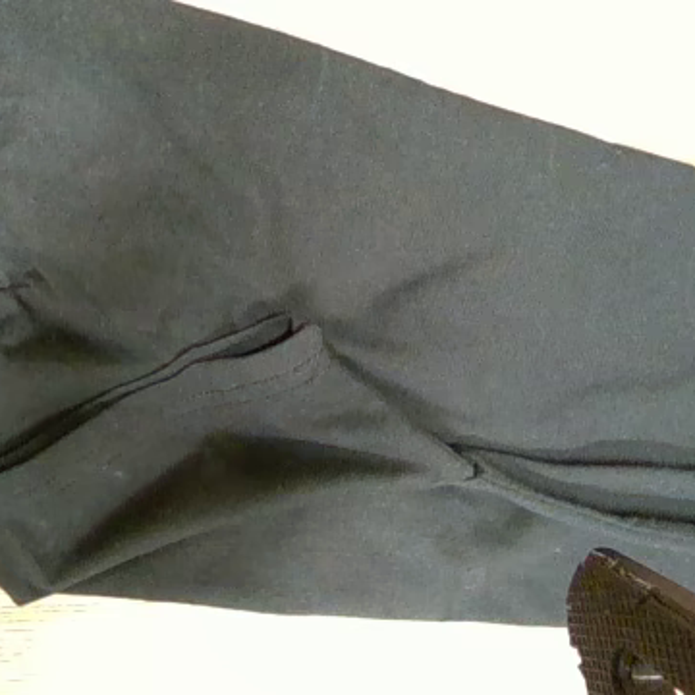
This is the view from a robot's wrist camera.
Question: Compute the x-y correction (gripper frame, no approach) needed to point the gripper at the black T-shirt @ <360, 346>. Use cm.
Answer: 3.2cm to the right, 3.5cm down.

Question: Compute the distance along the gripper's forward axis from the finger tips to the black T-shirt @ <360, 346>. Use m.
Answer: 0.151m.

